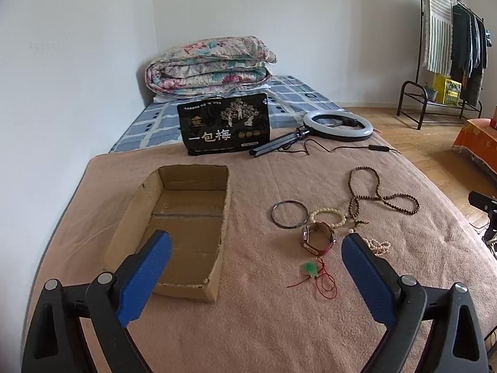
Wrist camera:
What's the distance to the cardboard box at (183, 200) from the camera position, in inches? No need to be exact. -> About 17 in.
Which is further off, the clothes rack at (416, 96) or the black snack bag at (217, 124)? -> The clothes rack sits farther back.
